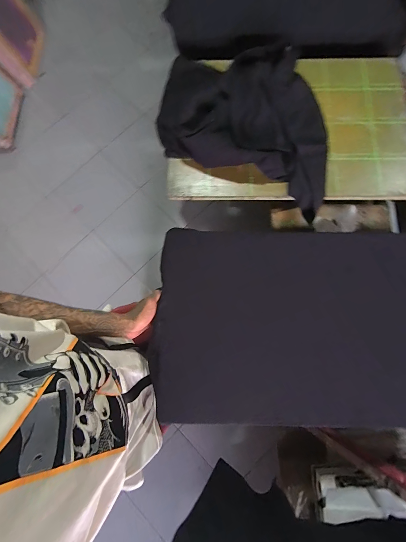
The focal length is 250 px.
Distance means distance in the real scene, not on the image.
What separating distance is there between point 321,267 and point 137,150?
1.50m

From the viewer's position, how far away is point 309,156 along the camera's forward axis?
583mm

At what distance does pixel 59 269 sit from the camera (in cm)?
158.7

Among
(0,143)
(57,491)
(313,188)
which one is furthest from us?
(0,143)

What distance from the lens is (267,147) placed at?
56.7 cm

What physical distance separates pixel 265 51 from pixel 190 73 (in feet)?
0.64

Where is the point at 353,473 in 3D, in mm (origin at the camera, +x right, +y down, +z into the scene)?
(531, 712, 865)

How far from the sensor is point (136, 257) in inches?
67.63

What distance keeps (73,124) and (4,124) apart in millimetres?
389

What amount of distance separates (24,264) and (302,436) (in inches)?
72.98

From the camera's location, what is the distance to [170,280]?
769 millimetres

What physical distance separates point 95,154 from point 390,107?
1613 mm

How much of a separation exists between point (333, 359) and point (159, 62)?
6.478 ft

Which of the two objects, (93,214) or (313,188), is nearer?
(313,188)

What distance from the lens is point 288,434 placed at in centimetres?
106.5

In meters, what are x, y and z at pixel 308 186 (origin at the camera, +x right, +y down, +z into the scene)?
(0.246, -0.199, 0.575)

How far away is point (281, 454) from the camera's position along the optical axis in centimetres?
103.2

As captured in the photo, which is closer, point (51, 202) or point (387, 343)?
point (387, 343)

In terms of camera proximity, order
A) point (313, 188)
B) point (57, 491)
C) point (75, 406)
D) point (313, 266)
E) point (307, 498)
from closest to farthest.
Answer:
point (57, 491), point (75, 406), point (313, 188), point (313, 266), point (307, 498)

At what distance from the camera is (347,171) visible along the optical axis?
579mm

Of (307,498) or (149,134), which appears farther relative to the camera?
(149,134)

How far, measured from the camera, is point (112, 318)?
479 millimetres

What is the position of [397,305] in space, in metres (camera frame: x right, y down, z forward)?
(0.476, 0.084, 0.599)
